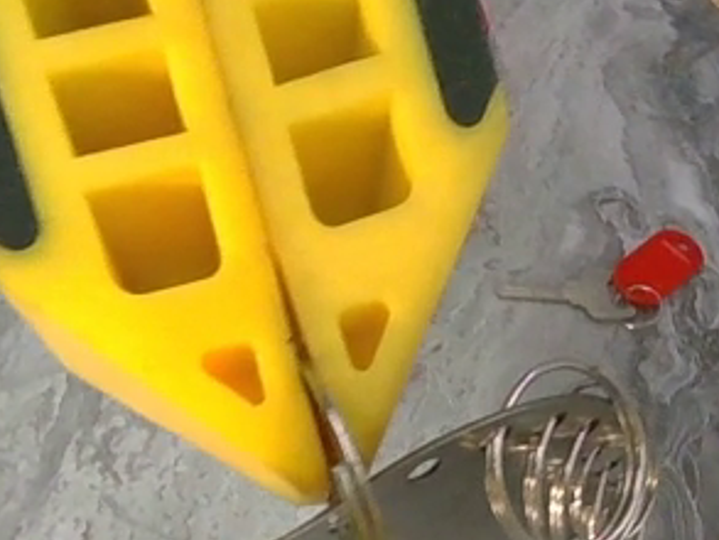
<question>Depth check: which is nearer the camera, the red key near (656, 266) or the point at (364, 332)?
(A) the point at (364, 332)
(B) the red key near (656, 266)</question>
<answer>(A)</answer>
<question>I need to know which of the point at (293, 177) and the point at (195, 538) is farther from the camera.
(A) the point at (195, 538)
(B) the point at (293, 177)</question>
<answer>(A)</answer>
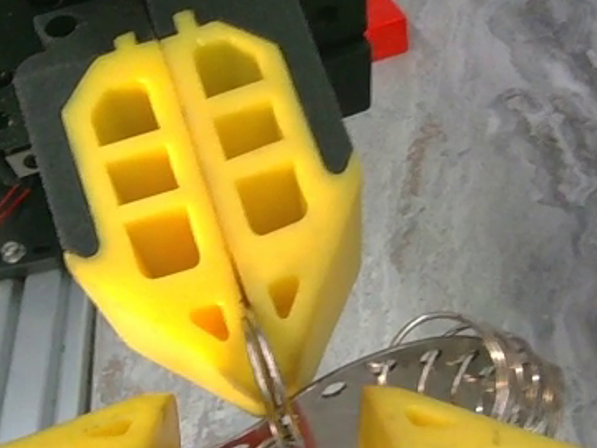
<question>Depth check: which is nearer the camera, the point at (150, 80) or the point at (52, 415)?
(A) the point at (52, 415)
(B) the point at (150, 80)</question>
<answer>(B)</answer>
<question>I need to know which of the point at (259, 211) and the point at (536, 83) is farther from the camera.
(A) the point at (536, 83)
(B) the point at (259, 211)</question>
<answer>(A)</answer>
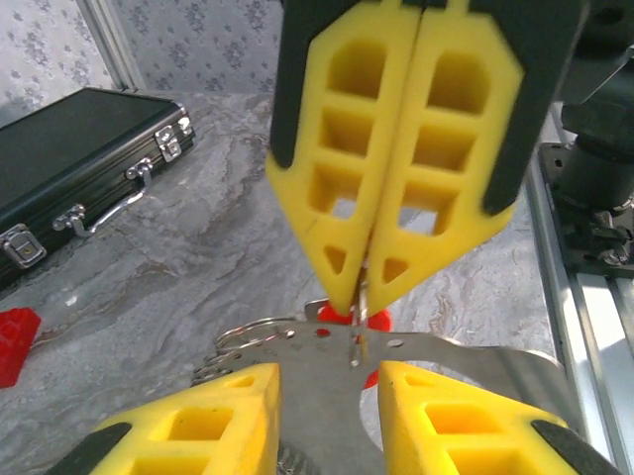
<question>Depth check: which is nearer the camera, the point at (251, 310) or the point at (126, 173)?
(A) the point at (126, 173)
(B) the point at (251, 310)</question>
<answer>(B)</answer>
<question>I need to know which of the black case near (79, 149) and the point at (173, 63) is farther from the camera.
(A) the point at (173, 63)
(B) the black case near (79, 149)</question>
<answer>(A)</answer>
